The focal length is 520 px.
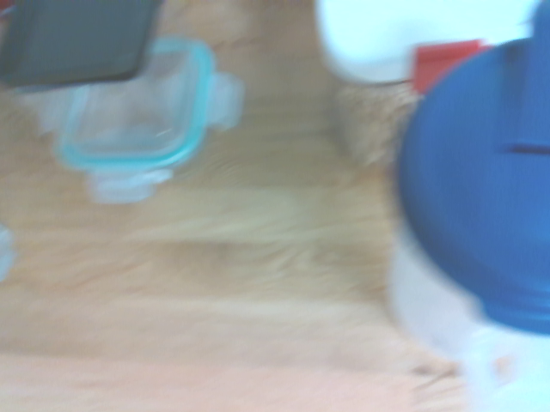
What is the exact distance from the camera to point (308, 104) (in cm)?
50.0

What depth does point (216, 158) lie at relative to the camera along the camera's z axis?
491 millimetres

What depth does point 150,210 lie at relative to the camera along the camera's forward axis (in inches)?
18.87

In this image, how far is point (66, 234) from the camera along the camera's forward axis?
0.48m

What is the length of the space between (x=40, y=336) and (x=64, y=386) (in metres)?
0.05

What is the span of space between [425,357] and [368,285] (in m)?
0.07

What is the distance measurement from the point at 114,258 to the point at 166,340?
9.0 centimetres

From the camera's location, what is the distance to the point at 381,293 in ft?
1.39

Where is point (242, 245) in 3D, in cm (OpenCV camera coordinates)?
(-2.8, 3.3, 45.5)

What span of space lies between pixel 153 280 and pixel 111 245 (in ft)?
0.18

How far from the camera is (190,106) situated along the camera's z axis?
1.467ft

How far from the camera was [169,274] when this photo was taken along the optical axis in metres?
0.45

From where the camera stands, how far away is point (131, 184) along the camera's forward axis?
472mm

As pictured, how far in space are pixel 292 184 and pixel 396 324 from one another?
0.494 ft

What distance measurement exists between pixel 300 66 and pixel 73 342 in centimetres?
32.9

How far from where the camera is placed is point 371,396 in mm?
397

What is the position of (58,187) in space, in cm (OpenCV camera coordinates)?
(-20.6, -1.9, 50.0)

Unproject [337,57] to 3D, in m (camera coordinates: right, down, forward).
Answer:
(0.041, -0.098, 0.340)
